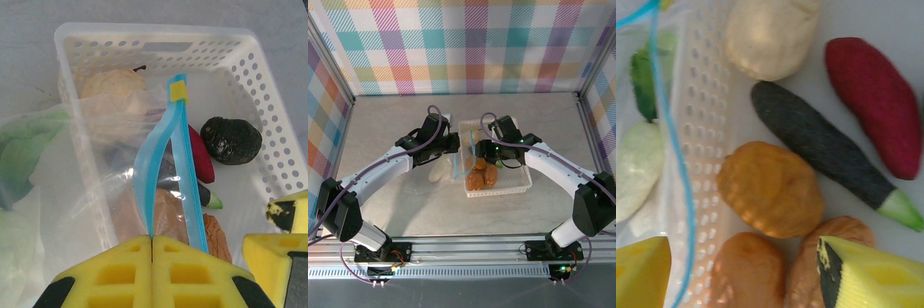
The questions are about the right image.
end effector tip to the food at pixel (771, 189) distance: 0.08m
lateral correction for the eggplant at pixel (819, 151): right
TCP to the eggplant at pixel (819, 151) along tool axis: 0.10m
